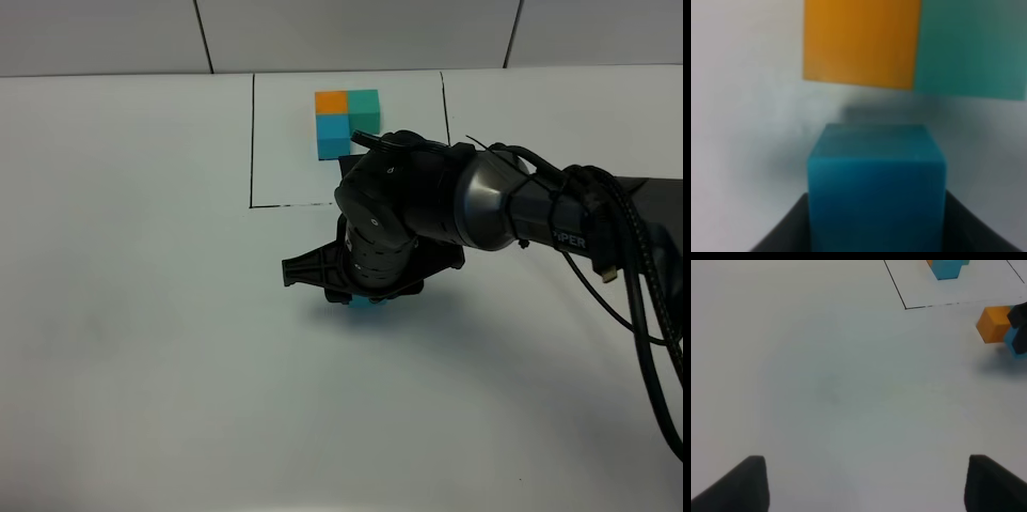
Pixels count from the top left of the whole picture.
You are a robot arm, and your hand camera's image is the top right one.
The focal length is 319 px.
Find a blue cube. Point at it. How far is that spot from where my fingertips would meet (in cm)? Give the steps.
Where the fingertips would meet: at (866, 206), depth ≈ 12.0 cm
Blue cube: at (876, 178), depth ≈ 9.8 cm
Ahead = object depth - fingertip depth = 9.8 - 12.0 = -2.2 cm
Right of the fingertips ≈ 0.3 cm
Down from the fingertips ≈ -1.4 cm
Distance = √(ahead² + right² + down²) = √((-2.2)² + 0.3² + (-1.4)²) = 2.6 cm
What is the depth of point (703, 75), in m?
0.160
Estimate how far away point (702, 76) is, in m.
0.160
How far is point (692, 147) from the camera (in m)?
0.166
